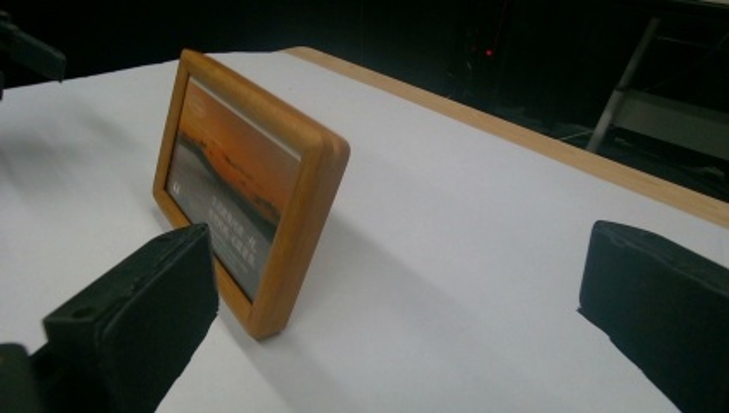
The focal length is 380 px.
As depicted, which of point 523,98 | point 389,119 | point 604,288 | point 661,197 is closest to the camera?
point 604,288

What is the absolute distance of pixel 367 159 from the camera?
37.9cm

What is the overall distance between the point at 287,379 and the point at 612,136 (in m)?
1.780

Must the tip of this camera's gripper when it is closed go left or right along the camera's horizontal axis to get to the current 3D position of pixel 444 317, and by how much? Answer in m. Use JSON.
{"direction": "right", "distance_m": 0.042}

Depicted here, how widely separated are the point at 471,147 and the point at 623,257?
34.6 cm

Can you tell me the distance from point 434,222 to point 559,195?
0.133 metres

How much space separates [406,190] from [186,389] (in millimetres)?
227

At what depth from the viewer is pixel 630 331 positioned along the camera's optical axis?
7.6 centimetres

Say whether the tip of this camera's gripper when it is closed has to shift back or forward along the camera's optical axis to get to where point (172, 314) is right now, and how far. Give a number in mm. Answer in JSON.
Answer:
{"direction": "back", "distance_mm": 44}

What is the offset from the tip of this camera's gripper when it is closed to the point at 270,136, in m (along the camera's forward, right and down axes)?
(0.086, -0.058, -0.043)

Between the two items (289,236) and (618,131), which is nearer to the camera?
(289,236)

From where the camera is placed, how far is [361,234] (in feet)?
0.958

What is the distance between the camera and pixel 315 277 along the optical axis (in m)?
0.256

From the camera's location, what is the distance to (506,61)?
69.01 inches

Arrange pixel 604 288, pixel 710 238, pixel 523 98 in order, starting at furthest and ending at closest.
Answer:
pixel 523 98
pixel 710 238
pixel 604 288

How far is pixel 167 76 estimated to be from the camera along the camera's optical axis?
522 millimetres

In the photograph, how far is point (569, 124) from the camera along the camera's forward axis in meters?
1.832

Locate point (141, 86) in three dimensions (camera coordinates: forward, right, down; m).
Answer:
(0.490, -0.293, -0.157)

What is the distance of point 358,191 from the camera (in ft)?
1.098

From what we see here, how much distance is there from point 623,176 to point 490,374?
30.1 centimetres

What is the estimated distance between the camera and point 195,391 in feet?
0.629

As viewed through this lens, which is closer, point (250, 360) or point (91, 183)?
point (250, 360)

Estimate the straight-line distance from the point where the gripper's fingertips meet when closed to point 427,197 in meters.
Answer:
0.227

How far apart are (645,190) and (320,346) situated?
35.9cm

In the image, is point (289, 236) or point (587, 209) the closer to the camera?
point (289, 236)

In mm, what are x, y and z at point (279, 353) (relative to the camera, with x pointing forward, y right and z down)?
(210, -48, 83)

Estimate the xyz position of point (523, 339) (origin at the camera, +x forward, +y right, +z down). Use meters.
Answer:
(0.226, 0.097, 0.081)
